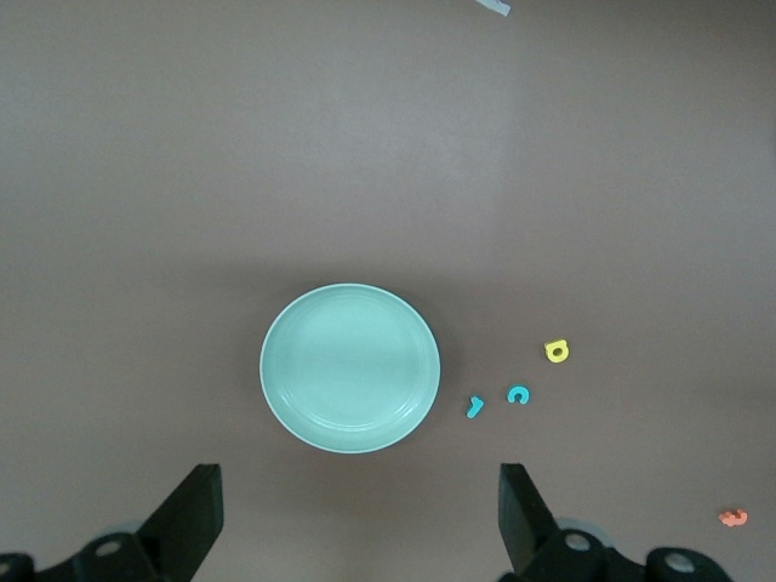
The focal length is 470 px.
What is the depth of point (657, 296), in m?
0.533
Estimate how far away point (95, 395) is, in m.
0.543
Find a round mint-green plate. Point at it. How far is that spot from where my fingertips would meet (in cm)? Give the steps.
Where the fingertips would meet: pixel (362, 473), depth ~ 16.4 cm
Round mint-green plate: pixel (348, 364), depth ~ 53.9 cm
Forward = object depth - fingertip depth = 53.9 - 16.4 = 37.5 cm
Right of the fingertips ~ -3.9 cm
Down from the fingertips ~ 1.6 cm
Distance = sqrt(forward**2 + right**2 + down**2) = sqrt(37.5**2 + (-3.9)**2 + 1.6**2) = 37.7 cm
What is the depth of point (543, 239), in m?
0.517
